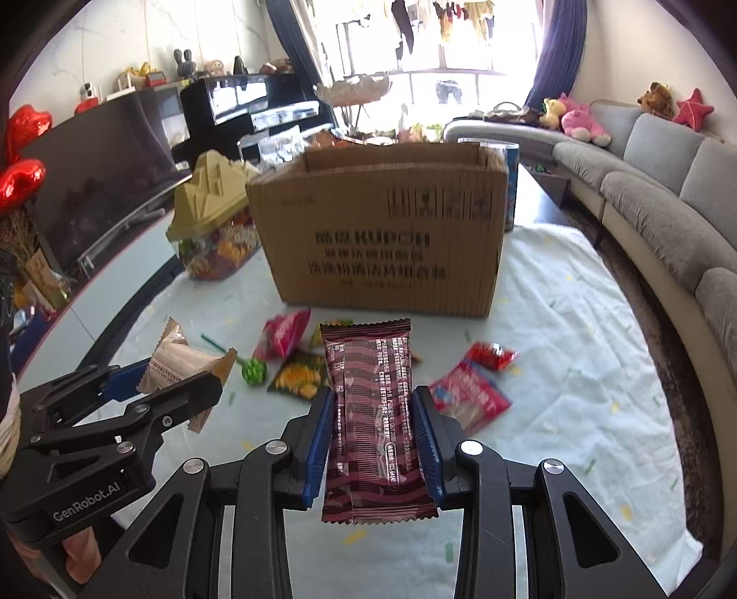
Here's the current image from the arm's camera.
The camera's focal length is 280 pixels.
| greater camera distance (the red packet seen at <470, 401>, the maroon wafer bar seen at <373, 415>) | red packet |
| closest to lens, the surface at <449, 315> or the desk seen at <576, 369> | desk seen at <576, 369> |
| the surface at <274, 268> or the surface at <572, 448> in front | surface at <572, 448> |
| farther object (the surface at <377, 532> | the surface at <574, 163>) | surface at <574, 163> |
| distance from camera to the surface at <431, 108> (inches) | 123.5 |
